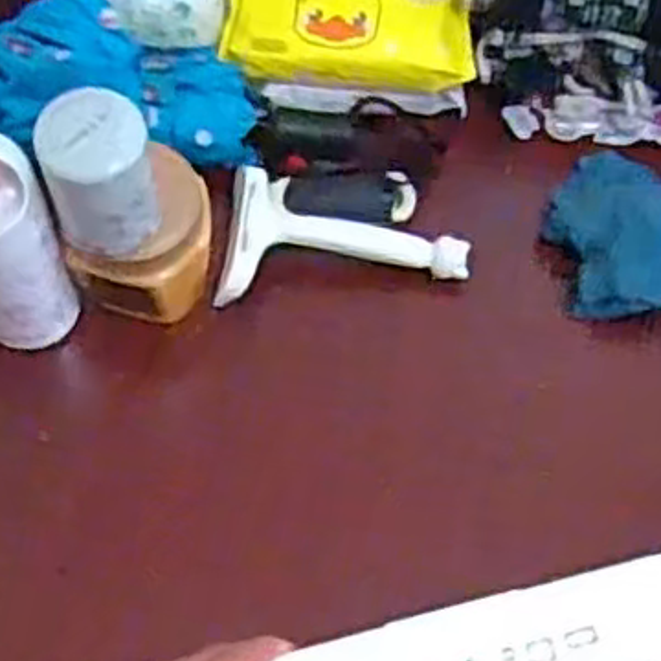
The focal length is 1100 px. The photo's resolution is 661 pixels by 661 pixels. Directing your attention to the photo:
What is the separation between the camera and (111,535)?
79.2 centimetres

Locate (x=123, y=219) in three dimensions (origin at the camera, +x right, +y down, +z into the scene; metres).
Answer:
(-0.127, -0.067, 0.684)

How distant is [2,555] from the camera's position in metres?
0.760

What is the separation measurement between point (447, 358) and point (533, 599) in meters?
0.307

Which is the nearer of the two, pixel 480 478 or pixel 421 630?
pixel 421 630

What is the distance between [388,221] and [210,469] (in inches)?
8.78

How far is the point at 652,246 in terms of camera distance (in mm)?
778

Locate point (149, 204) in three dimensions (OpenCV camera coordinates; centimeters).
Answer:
(-11.2, -7.6, 69.2)

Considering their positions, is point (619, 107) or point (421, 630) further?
point (619, 107)

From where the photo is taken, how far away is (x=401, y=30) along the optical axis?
829 mm

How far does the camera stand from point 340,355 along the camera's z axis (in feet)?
2.705

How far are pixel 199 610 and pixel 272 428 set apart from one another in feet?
0.480

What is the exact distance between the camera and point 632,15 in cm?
80.8

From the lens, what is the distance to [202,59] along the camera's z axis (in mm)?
831

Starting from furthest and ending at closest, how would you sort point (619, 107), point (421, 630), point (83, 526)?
point (619, 107) > point (83, 526) > point (421, 630)

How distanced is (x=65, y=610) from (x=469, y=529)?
305 mm

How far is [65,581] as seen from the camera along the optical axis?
77.1 centimetres

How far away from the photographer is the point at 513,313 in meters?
0.826

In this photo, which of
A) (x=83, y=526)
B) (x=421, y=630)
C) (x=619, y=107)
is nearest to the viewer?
(x=421, y=630)

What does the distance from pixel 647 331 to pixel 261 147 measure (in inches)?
12.37

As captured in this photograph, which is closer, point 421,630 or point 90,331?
point 421,630

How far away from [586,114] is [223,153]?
0.277 metres

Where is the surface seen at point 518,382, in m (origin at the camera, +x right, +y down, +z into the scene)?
(0.139, 0.040, 0.826)
